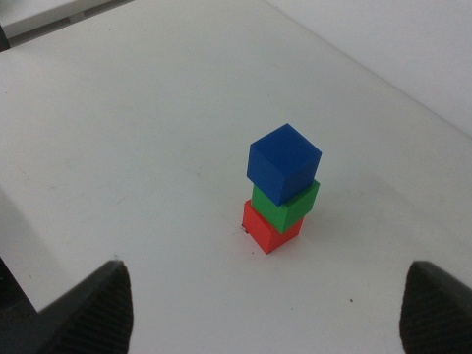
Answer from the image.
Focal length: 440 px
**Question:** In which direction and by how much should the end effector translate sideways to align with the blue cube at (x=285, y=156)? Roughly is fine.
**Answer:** Right by 3 cm

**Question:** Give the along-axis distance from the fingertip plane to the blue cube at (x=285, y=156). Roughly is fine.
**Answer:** 31 cm

